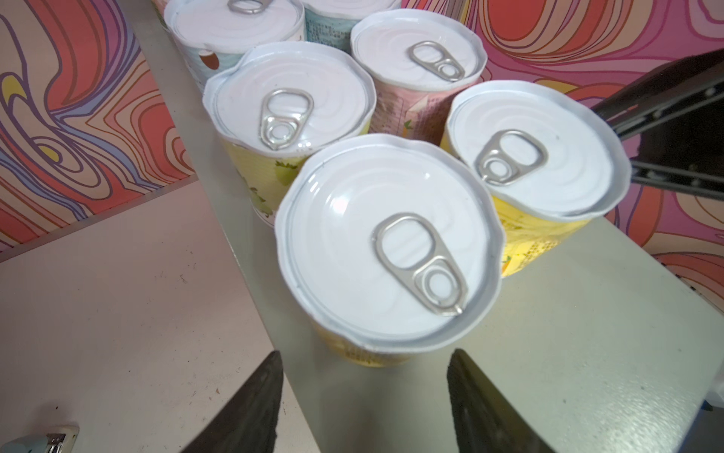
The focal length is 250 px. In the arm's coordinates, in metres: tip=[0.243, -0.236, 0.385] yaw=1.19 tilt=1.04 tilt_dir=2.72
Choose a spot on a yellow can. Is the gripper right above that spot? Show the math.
Yellow can: at (544, 153)
Spot straight below the gripper: (358, 374)
Gap right in the image ~ 0.074 m
Gap up in the image ~ 0.071 m
Image right, in the arm's axes = (cos(yaw), sin(yaw)) = (cos(1.19), sin(1.19)) = (0.372, 0.928)
Image up, in the arm's axes = (-sin(yaw), cos(yaw)) = (-0.928, 0.372)
Move = gap right * image right + gap up * image up = 0.074 * (0.372, 0.928) + 0.071 * (-0.928, 0.372) = (-0.038, 0.095) m
Goal = tip + move = (0.243, -0.236) + (-0.038, 0.095) = (0.205, -0.141) m
Length of the move = sqrt((-0.038)**2 + 0.095**2) = 0.102 m
Lined up (within 0.02 m)? 0.102 >= 0.02, so no
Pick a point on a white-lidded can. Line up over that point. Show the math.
White-lidded can: at (423, 55)
Spot straight below the gripper: (358, 374)
Gap right in the image ~ 0.032 m
Gap up in the image ~ 0.139 m
Image right, in the arm's axes = (cos(yaw), sin(yaw)) = (cos(1.19), sin(1.19)) = (0.372, 0.928)
Image up, in the arm's axes = (-sin(yaw), cos(yaw)) = (-0.928, 0.372)
Move = gap right * image right + gap up * image up = 0.032 * (0.372, 0.928) + 0.139 * (-0.928, 0.372) = (-0.117, 0.081) m
Goal = tip + move = (0.243, -0.236) + (-0.117, 0.081) = (0.126, -0.155) m
Length of the move = sqrt((-0.117)**2 + 0.081**2) = 0.142 m
Lined up before the move (within 0.02 m)? 0.142 >= 0.02, so no
